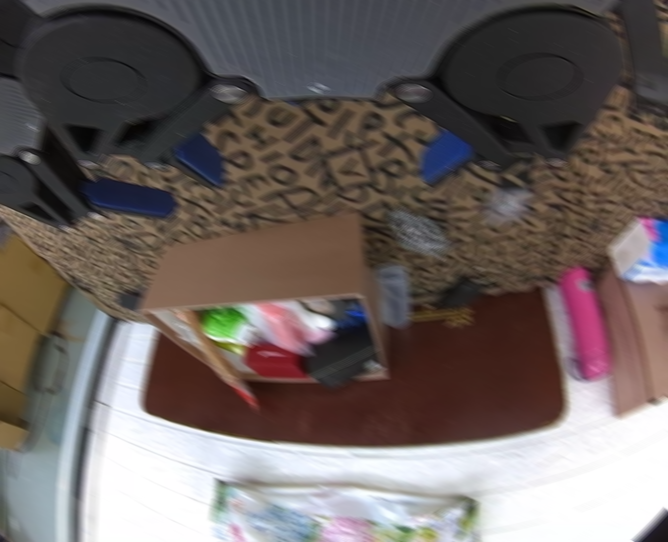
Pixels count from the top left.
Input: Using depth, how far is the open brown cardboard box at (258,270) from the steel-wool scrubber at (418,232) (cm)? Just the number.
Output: 18.7
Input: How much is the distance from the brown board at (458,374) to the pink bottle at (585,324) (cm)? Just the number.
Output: 24.8
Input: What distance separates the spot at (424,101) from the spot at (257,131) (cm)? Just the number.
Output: 25.2
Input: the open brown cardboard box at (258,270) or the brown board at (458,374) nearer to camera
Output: open brown cardboard box
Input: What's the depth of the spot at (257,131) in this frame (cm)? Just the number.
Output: 28.3
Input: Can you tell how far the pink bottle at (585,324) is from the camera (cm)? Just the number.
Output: 37.7
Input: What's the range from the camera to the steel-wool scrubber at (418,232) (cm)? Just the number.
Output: 34.3
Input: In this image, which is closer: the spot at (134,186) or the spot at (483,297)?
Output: spot at (134,186)
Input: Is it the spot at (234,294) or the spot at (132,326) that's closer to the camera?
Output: spot at (234,294)
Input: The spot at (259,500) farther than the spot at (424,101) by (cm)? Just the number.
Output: 34.6
